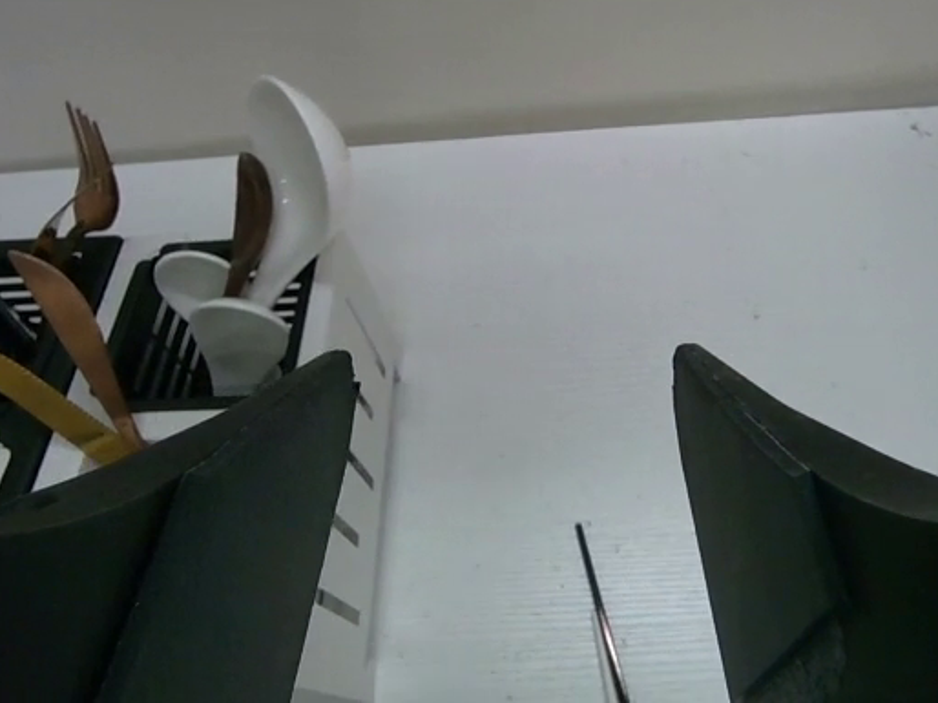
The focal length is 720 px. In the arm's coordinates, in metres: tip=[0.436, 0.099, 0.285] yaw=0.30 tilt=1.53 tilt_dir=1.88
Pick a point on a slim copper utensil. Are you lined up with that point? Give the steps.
Slim copper utensil: at (252, 187)
Spot straight below the gripper: (559, 626)
Error right in the picture ~ -0.121 m
Error up in the picture ~ 0.138 m
Picture right, in the arm's axes = (cos(yaw), sin(yaw)) = (cos(0.30), sin(0.30)) = (0.955, 0.296)
Picture up, in the arm's axes = (-sin(yaw), cos(yaw)) = (-0.296, 0.955)
Move = error right * picture right + error up * picture up = -0.121 * (0.955, 0.296) + 0.138 * (-0.296, 0.955) = (-0.156, 0.096) m
Goal = tip + move = (0.436, 0.099) + (-0.156, 0.096) = (0.280, 0.195) m
Length of the move = sqrt((-0.156)**2 + 0.096**2) = 0.183 m
Lined up (within 0.02 m)? 0.183 >= 0.02, so no
